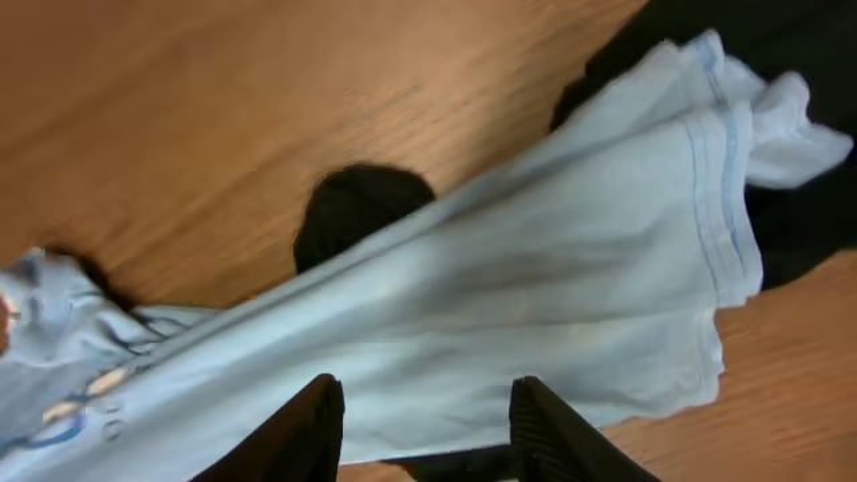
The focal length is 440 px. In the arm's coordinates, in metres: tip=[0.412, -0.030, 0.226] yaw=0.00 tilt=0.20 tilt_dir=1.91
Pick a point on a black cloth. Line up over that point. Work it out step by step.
Black cloth: pixel (786, 35)
Where the gripper would land: (446, 221)
Error right in the image ≈ 0.214 m
Error up in the image ≈ 0.120 m
Image right, in the arm's axes = (cos(yaw), sin(yaw)) = (cos(0.00), sin(0.00)) = (1.000, 0.000)
Image up, in the arm's axes = (-sin(yaw), cos(yaw)) = (0.000, 1.000)
Move = error right × image right + error up × image up = 0.214 × (1.000, 0.000) + 0.120 × (0.000, 1.000) = (0.214, 0.120) m
Target = tip + move = (0.412, -0.030) + (0.214, 0.120) = (0.626, 0.090) m
Length of the move = √(0.214² + 0.120²) = 0.245 m
Already lined up (within 0.02 m)? 0.245 ≥ 0.02, so no
